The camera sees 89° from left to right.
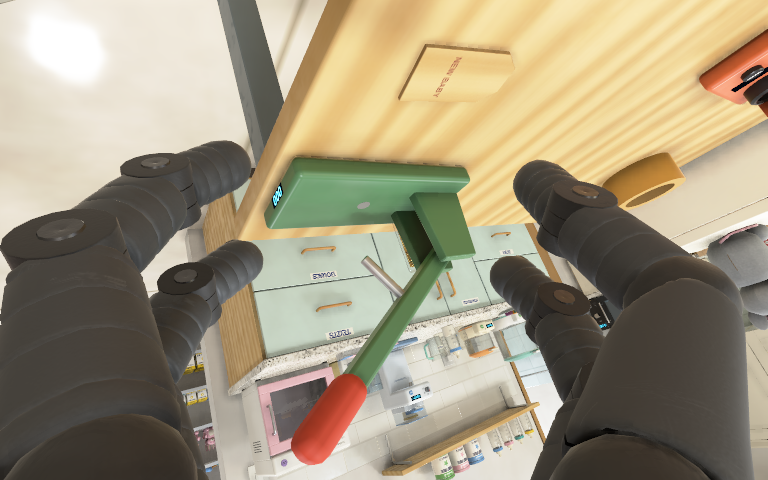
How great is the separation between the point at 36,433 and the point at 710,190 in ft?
3.05

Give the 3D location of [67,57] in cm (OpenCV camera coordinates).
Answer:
(-85.9, -49.5, 107.0)

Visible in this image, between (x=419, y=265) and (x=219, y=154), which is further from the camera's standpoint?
(x=419, y=265)

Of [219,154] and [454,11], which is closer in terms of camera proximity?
[219,154]

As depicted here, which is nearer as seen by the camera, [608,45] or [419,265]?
[608,45]

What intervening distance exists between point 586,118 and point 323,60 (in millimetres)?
321

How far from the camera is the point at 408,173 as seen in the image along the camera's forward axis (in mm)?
393

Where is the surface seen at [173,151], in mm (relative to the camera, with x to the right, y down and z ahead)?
(-813, -342, 1523)

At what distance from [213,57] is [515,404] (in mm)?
2614

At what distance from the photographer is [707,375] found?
0.05 m

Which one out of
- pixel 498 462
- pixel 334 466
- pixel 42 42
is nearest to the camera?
pixel 42 42

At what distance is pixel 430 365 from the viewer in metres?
2.45

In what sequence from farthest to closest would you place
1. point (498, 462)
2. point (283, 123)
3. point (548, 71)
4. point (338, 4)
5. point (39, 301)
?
point (498, 462) → point (548, 71) → point (283, 123) → point (338, 4) → point (39, 301)

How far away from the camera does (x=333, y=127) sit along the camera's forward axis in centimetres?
31.6

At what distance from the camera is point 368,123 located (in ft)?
1.07

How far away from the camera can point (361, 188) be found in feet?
1.24

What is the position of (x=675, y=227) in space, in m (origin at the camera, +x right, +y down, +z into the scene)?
(0.565, -0.024, 0.764)

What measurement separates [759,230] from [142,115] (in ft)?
5.57

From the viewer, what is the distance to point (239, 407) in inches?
71.89

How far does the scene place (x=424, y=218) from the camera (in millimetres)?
416

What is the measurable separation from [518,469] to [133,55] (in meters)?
2.80

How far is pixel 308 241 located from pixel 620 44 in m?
1.45

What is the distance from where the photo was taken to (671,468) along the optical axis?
42 millimetres
